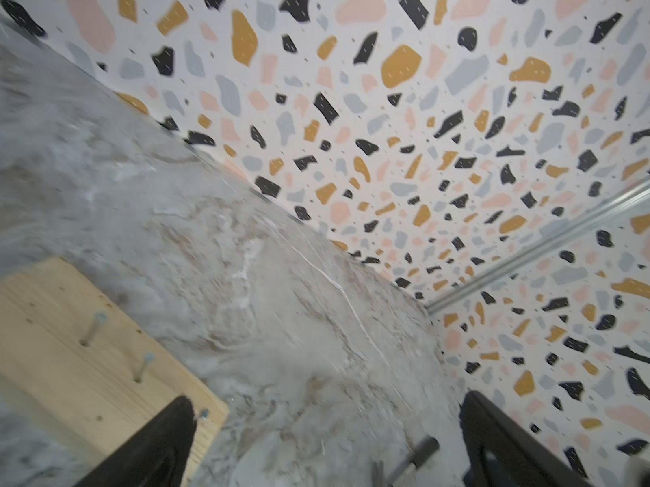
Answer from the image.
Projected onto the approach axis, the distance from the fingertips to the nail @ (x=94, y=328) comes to 0.11m.
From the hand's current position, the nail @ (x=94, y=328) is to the left.
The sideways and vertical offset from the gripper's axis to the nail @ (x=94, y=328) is 0.19m to the left and 0.07m down.
